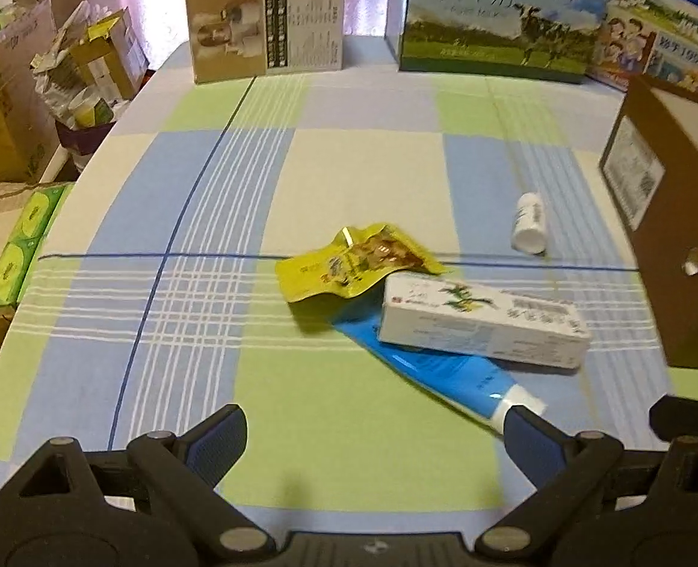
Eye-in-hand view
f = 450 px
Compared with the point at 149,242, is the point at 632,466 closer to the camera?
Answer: Yes.
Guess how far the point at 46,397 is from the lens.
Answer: 23.9 cm or so.
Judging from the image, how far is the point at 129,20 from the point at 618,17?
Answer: About 102.8 cm.
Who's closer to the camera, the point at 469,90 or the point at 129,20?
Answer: The point at 469,90 is the nearer one.
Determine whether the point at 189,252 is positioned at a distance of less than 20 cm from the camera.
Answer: No.
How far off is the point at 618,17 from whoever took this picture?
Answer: Depth: 47.8 cm.
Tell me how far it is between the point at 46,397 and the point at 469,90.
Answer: That's roughly 52.9 cm.
